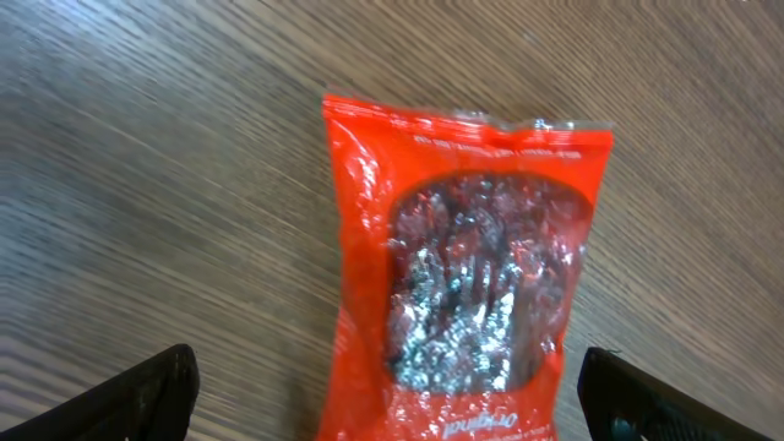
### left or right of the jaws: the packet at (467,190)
Pretty sure it's right.

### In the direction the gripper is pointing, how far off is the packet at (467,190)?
6 cm from the fingertips.

